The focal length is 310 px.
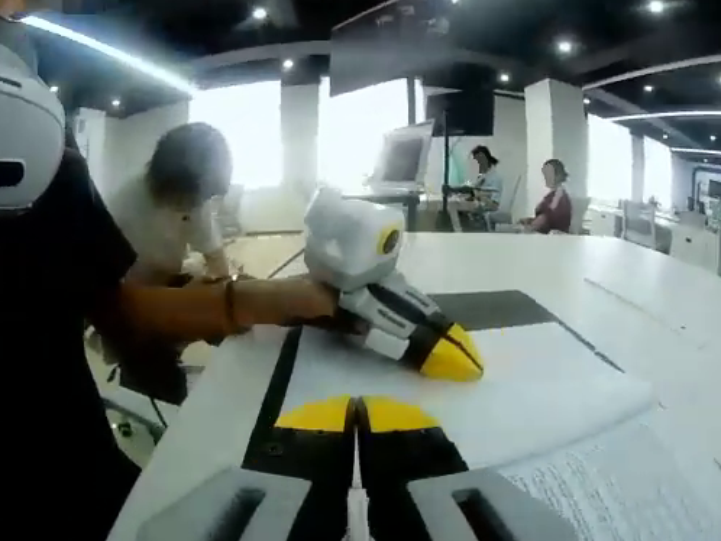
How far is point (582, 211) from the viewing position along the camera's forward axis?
289.6cm

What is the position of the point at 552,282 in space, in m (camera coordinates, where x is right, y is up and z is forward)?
(0.329, -0.025, 0.448)

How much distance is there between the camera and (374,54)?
892 millimetres

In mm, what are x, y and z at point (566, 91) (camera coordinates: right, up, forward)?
(3094, 2591, 3138)

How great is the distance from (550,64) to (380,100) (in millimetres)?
2683

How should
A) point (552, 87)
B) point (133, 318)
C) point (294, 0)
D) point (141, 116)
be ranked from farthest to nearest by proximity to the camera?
1. point (141, 116)
2. point (552, 87)
3. point (294, 0)
4. point (133, 318)

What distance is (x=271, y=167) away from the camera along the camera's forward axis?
14.319 feet

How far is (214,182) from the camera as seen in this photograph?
2.274 feet

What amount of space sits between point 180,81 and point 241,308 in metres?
4.74

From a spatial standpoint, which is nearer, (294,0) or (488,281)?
(488,281)

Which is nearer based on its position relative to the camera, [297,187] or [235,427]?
[235,427]

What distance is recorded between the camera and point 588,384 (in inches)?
7.68

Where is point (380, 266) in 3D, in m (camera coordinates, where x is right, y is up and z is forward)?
(0.017, 0.003, 0.258)

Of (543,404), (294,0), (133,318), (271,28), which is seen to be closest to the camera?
(543,404)

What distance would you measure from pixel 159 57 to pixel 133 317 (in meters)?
4.27

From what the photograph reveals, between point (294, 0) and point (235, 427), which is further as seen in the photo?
point (294, 0)

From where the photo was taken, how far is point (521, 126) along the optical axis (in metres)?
4.13

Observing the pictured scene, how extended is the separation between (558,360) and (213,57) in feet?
14.74

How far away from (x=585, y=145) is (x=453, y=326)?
496.4 centimetres

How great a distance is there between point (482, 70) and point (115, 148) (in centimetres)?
637.3

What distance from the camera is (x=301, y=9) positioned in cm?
225.6

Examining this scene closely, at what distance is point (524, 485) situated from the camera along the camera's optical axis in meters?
0.12

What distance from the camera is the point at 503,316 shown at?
0.34 m
